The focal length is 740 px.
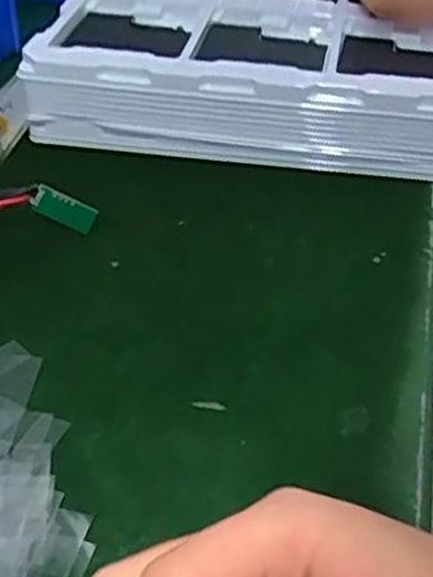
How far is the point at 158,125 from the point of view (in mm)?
497

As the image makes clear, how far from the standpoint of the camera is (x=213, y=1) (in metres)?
0.555

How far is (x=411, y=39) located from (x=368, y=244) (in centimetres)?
16.9

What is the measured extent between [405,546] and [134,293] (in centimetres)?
26.1

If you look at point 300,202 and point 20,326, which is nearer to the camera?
point 20,326

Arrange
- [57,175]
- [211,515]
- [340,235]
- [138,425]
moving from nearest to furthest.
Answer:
[211,515] → [138,425] → [340,235] → [57,175]

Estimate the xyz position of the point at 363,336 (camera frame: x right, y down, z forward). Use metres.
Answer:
(0.077, 0.025, 0.387)

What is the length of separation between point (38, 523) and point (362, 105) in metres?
0.303

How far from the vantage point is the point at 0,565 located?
0.291 m

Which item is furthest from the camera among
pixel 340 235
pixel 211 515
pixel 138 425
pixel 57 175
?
pixel 57 175

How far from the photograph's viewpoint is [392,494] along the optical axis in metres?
0.314

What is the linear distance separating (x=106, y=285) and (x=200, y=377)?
0.088 meters

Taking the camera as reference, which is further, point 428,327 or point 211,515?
point 428,327

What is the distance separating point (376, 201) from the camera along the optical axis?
47.1 cm

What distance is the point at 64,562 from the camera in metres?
0.293

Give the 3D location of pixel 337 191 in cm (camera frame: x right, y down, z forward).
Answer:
(7.7, -6.2, 47.4)

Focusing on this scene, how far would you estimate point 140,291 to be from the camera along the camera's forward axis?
0.418 m

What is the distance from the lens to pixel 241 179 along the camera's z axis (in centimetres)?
48.7

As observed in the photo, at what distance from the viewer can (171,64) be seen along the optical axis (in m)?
0.486

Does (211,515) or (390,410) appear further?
(390,410)

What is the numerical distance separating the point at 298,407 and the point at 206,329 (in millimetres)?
70

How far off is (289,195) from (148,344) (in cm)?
14.1

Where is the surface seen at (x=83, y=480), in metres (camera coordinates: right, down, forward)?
(-0.058, 0.083, 0.321)
